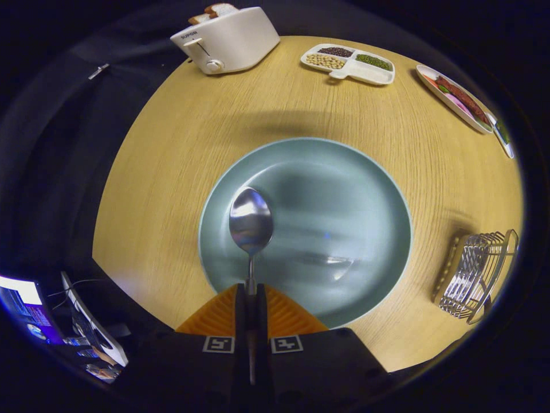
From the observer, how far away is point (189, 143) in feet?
0.805

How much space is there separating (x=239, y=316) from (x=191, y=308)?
16.1cm

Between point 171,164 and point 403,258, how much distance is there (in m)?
0.320

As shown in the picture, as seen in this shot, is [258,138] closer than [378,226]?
No

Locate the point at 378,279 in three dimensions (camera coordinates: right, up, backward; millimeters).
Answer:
(101, -76, -145)

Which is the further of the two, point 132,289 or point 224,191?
point 132,289

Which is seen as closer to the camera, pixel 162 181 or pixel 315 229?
pixel 315 229

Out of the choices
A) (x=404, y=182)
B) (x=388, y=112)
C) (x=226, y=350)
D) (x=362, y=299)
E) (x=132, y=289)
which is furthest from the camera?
(x=132, y=289)

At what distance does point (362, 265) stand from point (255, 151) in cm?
16.4

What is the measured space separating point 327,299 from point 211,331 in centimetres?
12.4

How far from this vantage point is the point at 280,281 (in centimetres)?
17.2

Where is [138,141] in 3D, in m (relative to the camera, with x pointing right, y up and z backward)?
(-0.268, 0.155, -0.284)

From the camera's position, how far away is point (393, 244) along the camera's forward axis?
0.149m

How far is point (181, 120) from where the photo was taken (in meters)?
0.265

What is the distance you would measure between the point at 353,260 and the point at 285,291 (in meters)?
0.074

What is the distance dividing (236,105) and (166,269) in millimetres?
293

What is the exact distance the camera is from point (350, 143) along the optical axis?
0.192 meters

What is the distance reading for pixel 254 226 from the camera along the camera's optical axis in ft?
0.602

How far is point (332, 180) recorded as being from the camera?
0.180 m

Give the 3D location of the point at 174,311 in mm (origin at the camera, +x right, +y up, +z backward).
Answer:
(-138, -172, -198)

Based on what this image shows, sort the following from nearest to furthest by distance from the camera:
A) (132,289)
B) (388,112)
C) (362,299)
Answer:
1. (362,299)
2. (388,112)
3. (132,289)

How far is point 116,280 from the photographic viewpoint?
239 mm

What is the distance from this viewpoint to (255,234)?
0.182m
